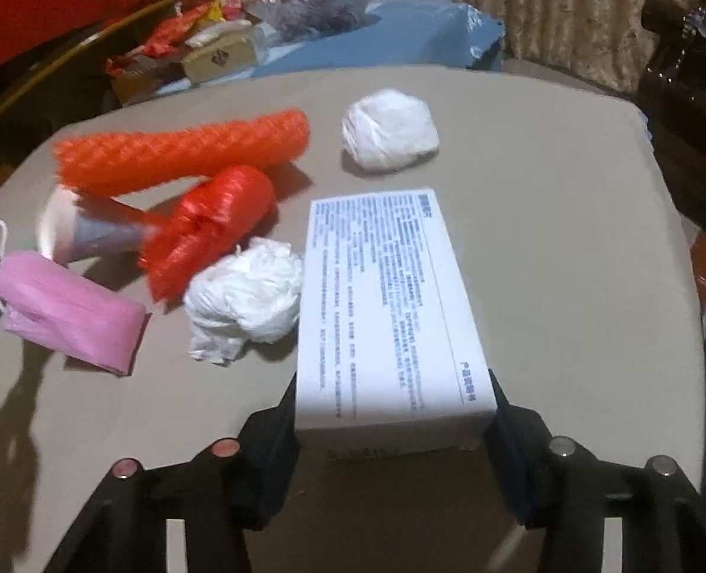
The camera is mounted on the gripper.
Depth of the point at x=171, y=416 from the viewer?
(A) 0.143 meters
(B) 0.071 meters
A
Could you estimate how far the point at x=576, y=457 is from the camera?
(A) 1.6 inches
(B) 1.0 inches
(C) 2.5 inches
C
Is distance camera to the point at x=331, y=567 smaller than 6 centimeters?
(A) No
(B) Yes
A
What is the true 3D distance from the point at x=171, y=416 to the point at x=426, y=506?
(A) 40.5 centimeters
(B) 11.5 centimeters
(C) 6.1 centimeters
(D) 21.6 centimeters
B
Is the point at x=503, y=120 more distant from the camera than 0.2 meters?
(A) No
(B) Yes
B
